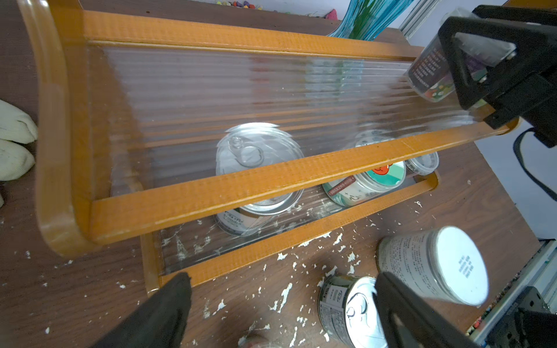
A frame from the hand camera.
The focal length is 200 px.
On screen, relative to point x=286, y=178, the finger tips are lower.
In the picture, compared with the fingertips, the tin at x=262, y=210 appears higher.
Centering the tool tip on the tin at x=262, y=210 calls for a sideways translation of 1.4 centimeters left.
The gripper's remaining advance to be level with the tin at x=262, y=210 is 5.4 centimeters.
